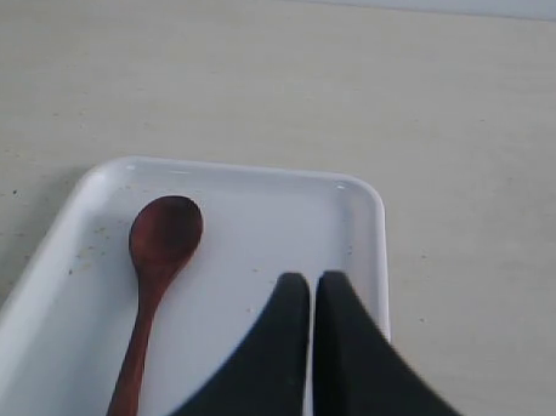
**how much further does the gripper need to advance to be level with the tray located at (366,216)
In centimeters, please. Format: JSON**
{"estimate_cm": 26.4}

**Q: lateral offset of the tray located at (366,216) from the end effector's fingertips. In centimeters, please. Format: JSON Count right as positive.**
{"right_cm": 3.4}

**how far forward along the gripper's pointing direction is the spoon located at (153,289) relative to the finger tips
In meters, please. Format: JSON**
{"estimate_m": 0.182}

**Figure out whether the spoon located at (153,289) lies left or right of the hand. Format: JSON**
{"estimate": "left"}

